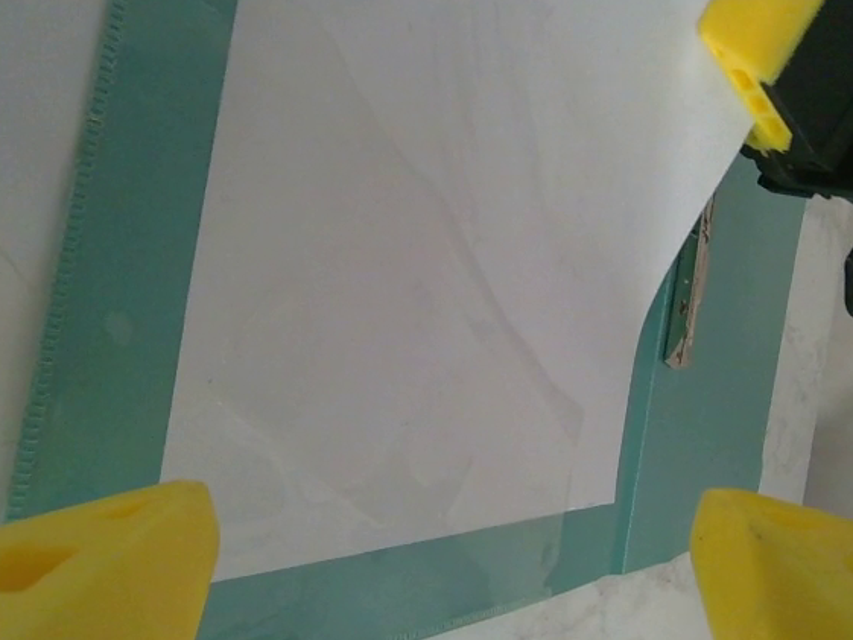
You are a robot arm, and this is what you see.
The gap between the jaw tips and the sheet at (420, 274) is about 91 millimeters.
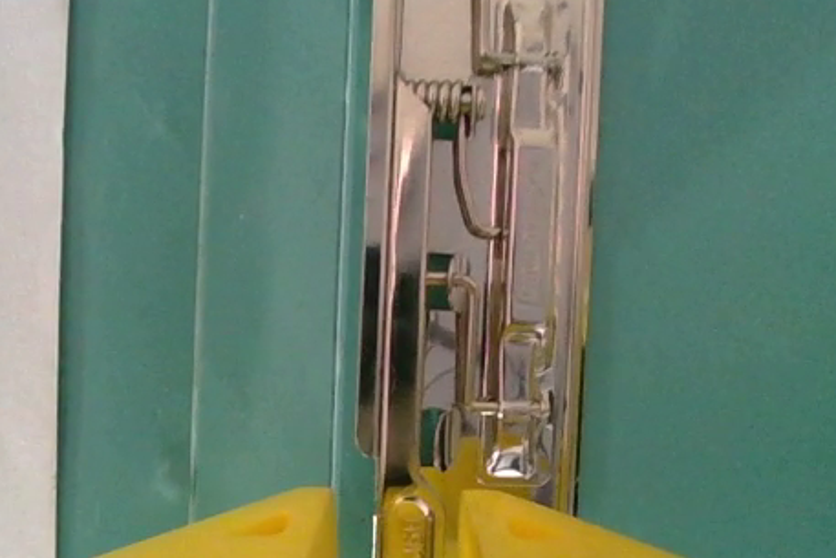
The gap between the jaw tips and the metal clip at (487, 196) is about 46 millimeters.
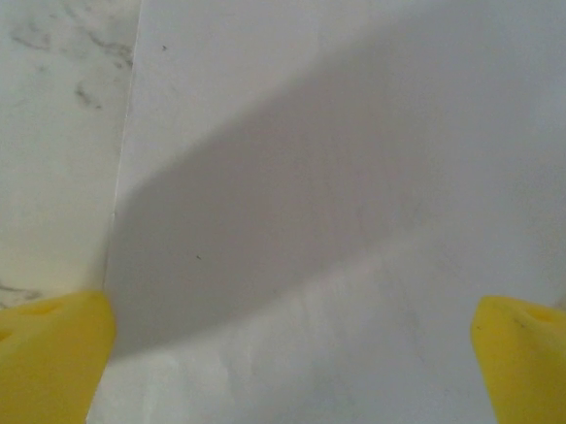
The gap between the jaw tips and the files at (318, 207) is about 35 millimeters.
